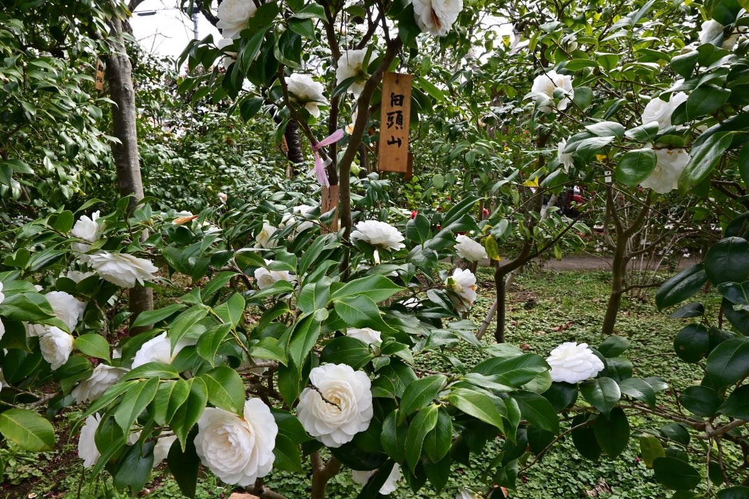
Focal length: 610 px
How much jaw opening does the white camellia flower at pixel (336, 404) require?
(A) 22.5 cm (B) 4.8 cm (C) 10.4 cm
C
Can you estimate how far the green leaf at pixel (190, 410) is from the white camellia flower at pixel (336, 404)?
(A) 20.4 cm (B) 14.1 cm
A
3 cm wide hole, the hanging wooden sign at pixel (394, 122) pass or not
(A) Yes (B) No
B
